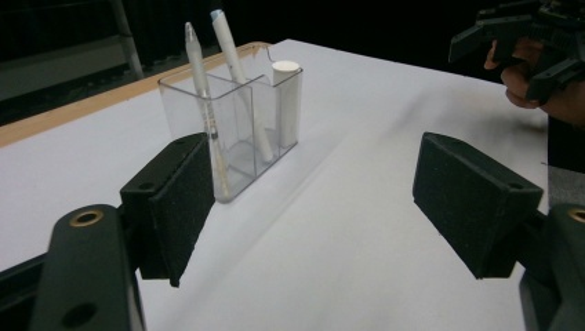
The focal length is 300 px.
1. What's the distance between point <518, 240> and the stout white cylinder @ <287, 104>? A rough figure will do. Say it as you would aloud.
Twenty-four centimetres.
2. How distant is point <538, 115> from point <127, 57>? A rough figure will do. Say it as you would aloud.
One hundred ninety-one centimetres.
3. Guess how far the stout white cylinder @ <287, 104> is from the lens. A rough figure will do. Say it as you would aloud.
Thirty centimetres.
4. What's the range from the camera to point <48, 68>? A rough figure will do. Say it as you would aloud.
One hundred forty-five centimetres.
